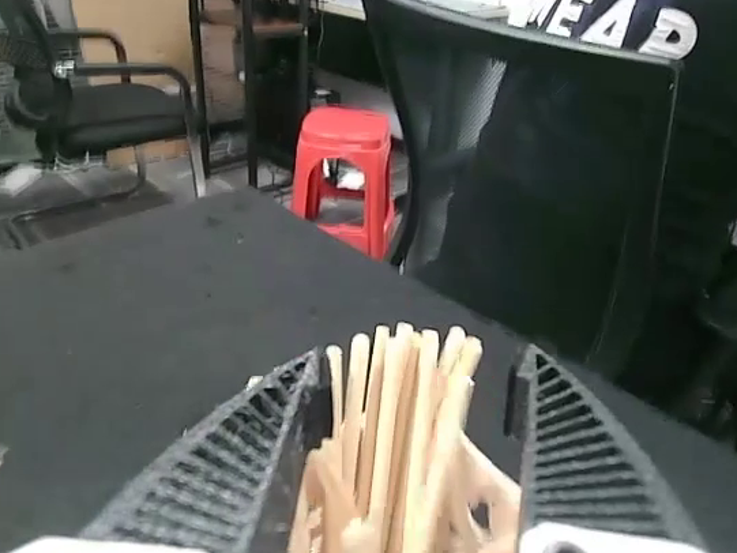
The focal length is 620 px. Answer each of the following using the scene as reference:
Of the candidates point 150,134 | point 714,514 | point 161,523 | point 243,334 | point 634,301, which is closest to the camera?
point 161,523

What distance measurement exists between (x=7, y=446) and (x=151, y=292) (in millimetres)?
165

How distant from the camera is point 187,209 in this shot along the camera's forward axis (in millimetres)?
626

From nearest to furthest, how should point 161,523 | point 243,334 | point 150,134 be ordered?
1. point 161,523
2. point 243,334
3. point 150,134

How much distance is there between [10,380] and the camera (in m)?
0.423

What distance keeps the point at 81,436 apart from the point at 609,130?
515mm

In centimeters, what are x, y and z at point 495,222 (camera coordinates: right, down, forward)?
(14.9, -6.3, 72.3)

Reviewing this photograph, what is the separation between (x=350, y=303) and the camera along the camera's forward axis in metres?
0.515

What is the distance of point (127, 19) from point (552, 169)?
1.756 m

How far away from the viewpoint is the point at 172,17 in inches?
79.28

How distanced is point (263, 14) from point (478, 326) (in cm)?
167.8

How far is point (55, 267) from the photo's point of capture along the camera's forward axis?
0.535 meters

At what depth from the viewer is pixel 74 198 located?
6.090ft

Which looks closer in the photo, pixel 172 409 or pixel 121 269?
pixel 172 409

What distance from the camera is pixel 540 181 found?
0.661 m

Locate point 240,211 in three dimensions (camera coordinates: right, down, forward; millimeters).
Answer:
(-130, -66, 627)

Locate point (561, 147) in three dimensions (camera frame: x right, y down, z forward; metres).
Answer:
(0.198, -0.132, 0.629)

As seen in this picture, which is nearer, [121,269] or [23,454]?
[23,454]

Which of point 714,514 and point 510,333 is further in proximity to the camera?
point 510,333

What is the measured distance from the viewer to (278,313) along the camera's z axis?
0.496 meters

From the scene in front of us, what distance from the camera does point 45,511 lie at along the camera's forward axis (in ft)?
1.124

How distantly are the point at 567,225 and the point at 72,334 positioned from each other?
0.488 metres

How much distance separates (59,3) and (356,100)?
37.80 inches
